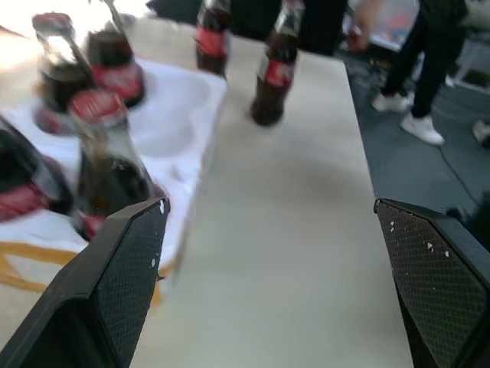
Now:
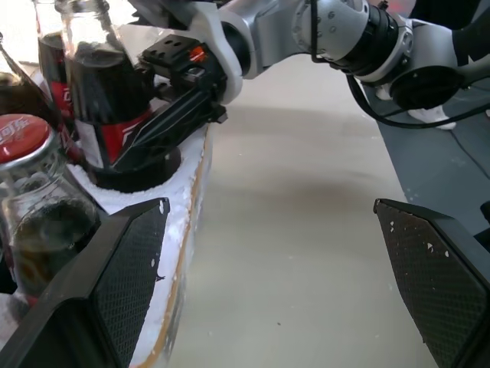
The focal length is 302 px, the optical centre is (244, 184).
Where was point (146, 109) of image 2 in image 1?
moved
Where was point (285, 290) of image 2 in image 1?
[268, 254]
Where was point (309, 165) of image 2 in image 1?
[298, 158]
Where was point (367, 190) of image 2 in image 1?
[345, 183]
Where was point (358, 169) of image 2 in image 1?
[340, 165]
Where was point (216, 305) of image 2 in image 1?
[211, 260]
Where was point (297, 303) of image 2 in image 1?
[277, 265]
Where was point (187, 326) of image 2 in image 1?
[187, 273]
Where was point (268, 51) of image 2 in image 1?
moved
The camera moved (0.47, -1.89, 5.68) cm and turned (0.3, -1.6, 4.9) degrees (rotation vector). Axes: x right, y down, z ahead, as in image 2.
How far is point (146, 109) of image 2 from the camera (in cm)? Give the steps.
Match in image 1: it moved, so can't triangulate
Depth: about 18.6 cm
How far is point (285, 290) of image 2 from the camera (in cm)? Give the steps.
Match in image 1: (268, 254)
Lens distortion: small
With the camera's turn undone = (268, 254) rotated by (-0.3, 1.6, -4.9) degrees = (283, 253)
Disparity in y = 253 - 290 = -37 px
Pixels from centre = 253 - 184 = 69 px
Depth = (focal length * move down - pixels from centre * move ahead) / disparity = (302 * (-1.89) - 69 * 5.68) / (-37) = (-570.78 - 391.92) / (-37) = -962.7 / (-37) = 26.0 cm
